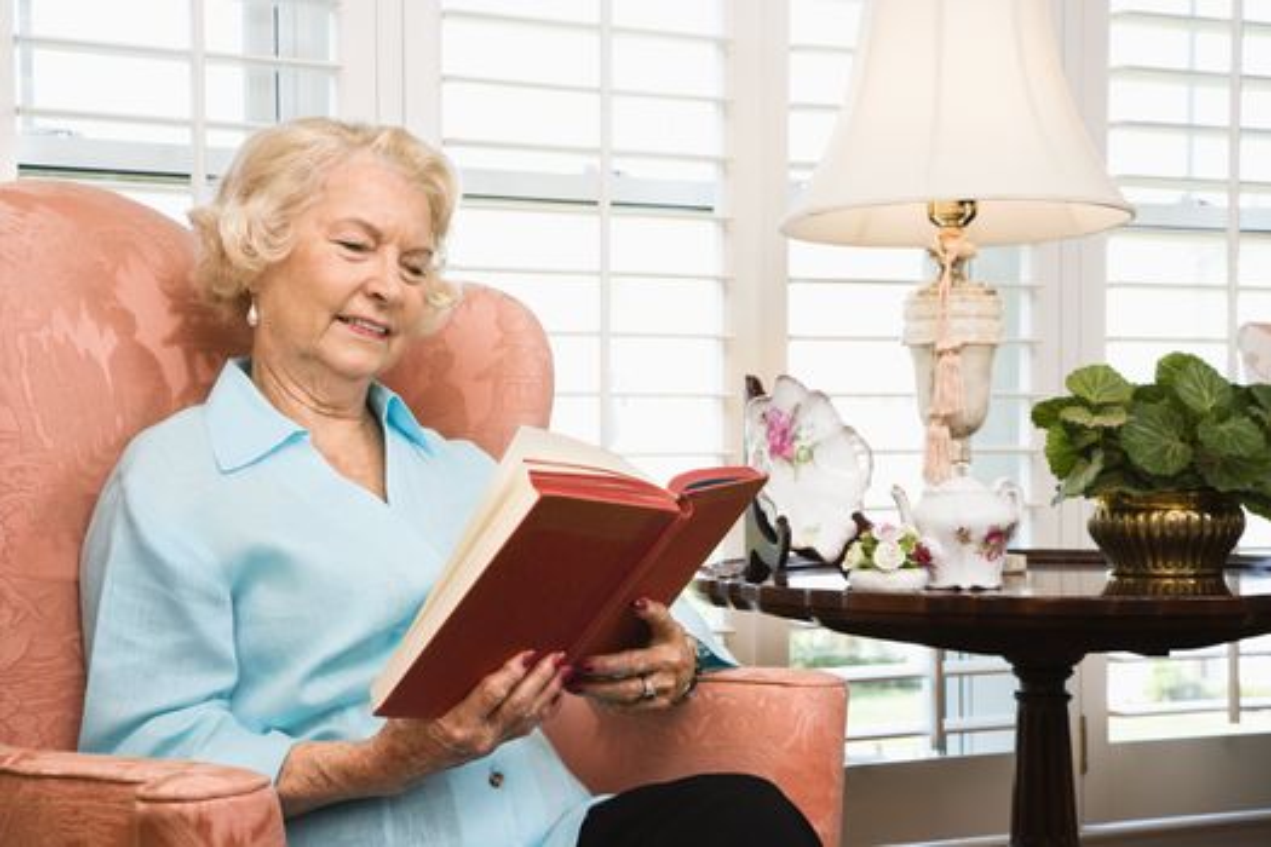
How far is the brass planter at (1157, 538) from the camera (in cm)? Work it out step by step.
Opposite edges: (1088, 528), (1245, 528)
Real size ~ 15.4 cm
Apparent size = 1245 - 1088 = 157 px
Focal length ~ 2600 px
Distance = focal length * real size / apparent size = 2600 * 15.4 / 157 = 255.0 cm
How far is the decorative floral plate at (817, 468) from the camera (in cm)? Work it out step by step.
Opposite edges: (806, 386), (813, 558)
Real size ~ 17.8 cm
Apparent size = sqrt((813 - 806)**2 + (558 - 386)**2) = 172 px
Distance = focal length * real size / apparent size = 2600 * 17.8 / 172 = 269.1 cm
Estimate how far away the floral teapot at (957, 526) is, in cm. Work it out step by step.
Opposite edges: (894, 501), (1020, 501)
Real size ~ 12.2 cm
Apparent size = 1020 - 894 = 126 px
Distance = focal length * real size / apparent size = 2600 * 12.2 / 126 = 251.7 cm
